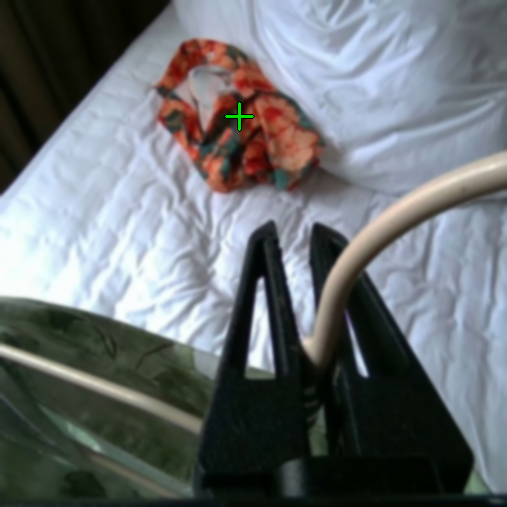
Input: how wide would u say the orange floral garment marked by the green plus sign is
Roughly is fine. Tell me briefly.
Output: 9 inches
